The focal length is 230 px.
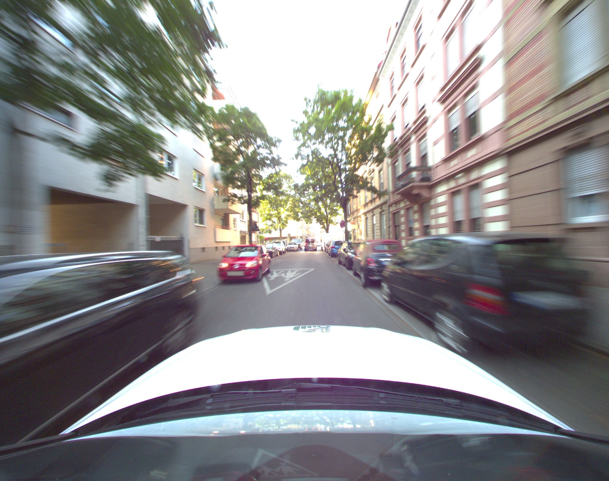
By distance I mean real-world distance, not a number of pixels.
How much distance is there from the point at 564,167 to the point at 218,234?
20642 millimetres

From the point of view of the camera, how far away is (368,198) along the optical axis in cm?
2554

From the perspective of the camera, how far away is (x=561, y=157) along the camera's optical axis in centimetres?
603

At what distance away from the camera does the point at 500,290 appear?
2.63m

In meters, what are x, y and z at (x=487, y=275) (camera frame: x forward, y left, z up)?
(2.65, -2.08, -0.42)

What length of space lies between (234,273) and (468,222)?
9.69m

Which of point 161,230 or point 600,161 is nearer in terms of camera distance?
point 600,161

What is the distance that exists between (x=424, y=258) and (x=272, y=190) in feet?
50.7

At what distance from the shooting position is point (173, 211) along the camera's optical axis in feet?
51.2

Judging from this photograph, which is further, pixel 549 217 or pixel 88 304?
pixel 549 217

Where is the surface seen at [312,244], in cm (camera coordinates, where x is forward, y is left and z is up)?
(3335, -57, -83)

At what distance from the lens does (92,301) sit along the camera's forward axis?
214 centimetres

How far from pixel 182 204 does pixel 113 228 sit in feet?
15.1

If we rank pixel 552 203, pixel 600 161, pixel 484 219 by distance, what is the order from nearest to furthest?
pixel 600 161 → pixel 552 203 → pixel 484 219

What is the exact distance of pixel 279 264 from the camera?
15536 millimetres

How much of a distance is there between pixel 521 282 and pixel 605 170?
204 inches

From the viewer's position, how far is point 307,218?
3506cm

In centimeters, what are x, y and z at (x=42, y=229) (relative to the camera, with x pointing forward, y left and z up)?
(708, 827, 30)

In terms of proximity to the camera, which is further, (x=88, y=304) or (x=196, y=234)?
(x=196, y=234)

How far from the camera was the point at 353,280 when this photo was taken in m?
8.63

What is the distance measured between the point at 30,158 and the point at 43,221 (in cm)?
465

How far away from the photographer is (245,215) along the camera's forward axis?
2953 cm

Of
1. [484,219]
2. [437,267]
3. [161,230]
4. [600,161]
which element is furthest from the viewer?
[161,230]
